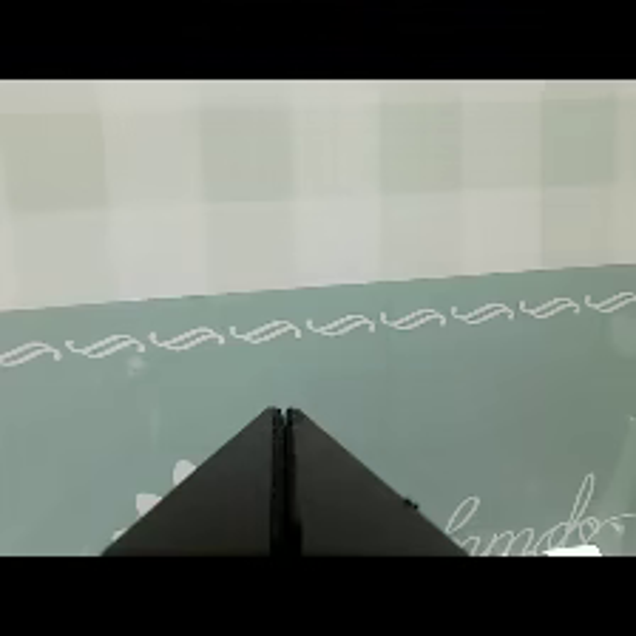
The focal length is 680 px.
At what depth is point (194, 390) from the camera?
299mm

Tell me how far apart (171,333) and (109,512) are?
0.275 ft

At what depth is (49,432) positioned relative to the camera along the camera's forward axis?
289 mm

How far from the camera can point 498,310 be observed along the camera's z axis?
0.322 metres

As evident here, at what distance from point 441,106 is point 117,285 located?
0.161 metres

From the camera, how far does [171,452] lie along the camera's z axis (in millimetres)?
301

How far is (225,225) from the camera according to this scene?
0.953 ft

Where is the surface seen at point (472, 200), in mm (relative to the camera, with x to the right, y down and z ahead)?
(80, -59, 311)

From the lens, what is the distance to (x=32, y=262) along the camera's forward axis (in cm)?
27.7

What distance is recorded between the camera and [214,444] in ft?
0.999

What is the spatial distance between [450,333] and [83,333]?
0.164 meters

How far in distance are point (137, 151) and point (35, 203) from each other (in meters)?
0.046

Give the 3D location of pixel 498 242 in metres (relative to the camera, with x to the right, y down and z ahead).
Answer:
(0.094, -0.040, 0.317)

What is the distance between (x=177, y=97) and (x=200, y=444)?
0.485 ft

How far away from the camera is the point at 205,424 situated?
0.302m

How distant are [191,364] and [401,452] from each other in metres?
0.108

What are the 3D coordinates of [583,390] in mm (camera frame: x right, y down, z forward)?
(142, 30, 337)

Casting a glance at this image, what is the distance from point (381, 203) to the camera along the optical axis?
0.993 ft
